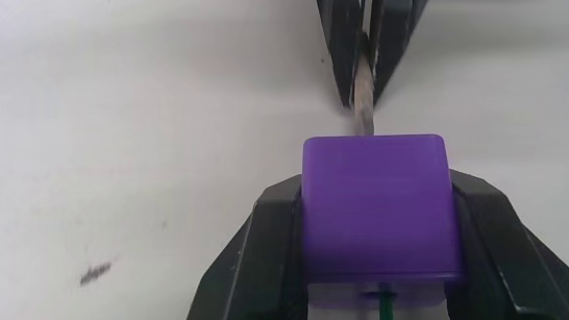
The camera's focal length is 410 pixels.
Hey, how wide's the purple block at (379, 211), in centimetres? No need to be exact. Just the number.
3
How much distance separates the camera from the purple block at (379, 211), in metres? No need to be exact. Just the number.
0.08
